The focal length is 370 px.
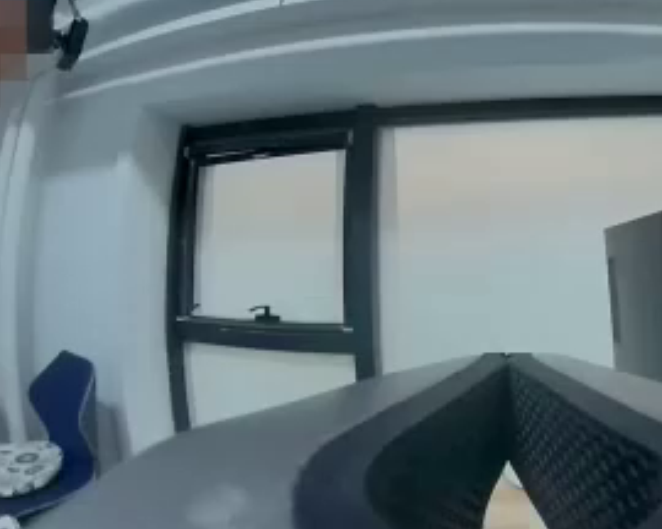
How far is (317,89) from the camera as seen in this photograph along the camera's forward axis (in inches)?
51.69

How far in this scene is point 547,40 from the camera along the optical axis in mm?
884

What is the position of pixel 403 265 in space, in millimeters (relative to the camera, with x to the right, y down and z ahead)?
(262, 9, 1401)

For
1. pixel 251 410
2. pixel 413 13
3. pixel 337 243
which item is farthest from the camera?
pixel 251 410

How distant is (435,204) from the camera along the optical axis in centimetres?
134.9

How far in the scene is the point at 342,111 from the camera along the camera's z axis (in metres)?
1.451

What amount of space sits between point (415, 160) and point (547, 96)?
0.579 metres

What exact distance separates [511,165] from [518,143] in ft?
0.312

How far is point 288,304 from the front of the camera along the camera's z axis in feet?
5.192

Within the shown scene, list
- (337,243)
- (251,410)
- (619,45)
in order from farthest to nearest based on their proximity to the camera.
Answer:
(251,410)
(337,243)
(619,45)

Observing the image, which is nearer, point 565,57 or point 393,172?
point 565,57

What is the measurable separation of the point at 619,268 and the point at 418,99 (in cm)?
98.5

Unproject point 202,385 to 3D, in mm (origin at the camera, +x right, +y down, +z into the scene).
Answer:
(-571, 525, 1746)

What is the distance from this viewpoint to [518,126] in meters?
1.208

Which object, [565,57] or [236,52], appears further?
[236,52]

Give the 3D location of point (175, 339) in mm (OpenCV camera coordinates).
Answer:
(-687, 333, 1765)

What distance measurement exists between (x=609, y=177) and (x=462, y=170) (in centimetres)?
57.4

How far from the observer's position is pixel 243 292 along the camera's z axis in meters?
1.671

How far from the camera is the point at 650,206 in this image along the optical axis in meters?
0.993

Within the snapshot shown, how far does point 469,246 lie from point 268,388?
0.980 m

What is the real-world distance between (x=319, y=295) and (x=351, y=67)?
0.851 metres

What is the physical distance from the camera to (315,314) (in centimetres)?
153.3

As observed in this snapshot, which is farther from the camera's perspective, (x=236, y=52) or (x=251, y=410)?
(x=251, y=410)
